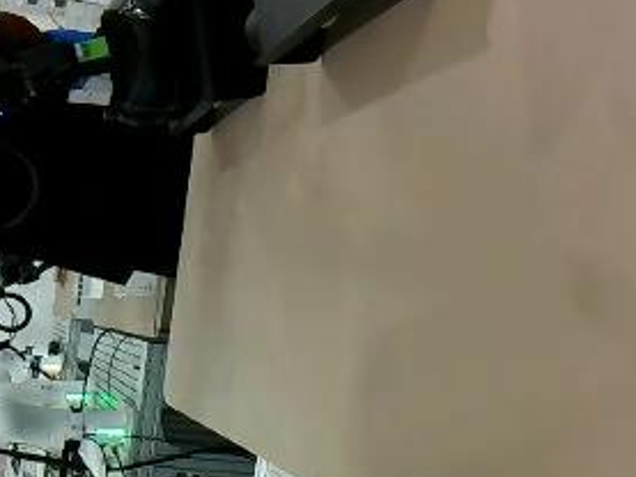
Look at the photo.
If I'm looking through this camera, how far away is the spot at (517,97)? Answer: around 0.484 m
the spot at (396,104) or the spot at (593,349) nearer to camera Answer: the spot at (593,349)
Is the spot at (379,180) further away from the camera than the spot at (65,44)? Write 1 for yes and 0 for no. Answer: 0
